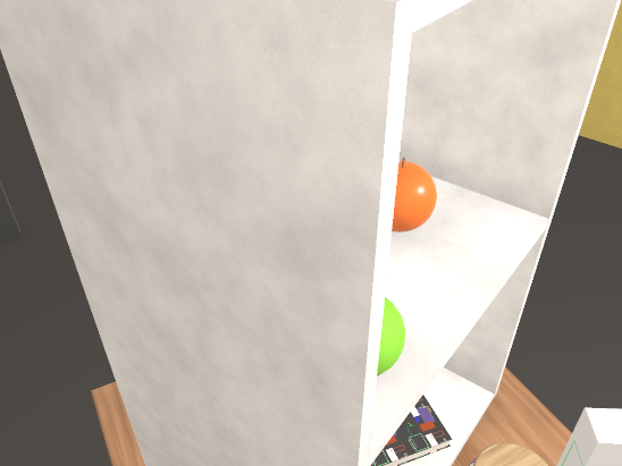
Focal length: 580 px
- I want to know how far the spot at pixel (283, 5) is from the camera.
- Approx. 216 mm
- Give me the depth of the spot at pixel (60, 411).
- Approx. 1723 mm
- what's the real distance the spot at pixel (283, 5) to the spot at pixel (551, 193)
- Approx. 430 mm
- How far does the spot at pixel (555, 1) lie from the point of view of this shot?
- Approx. 479 mm
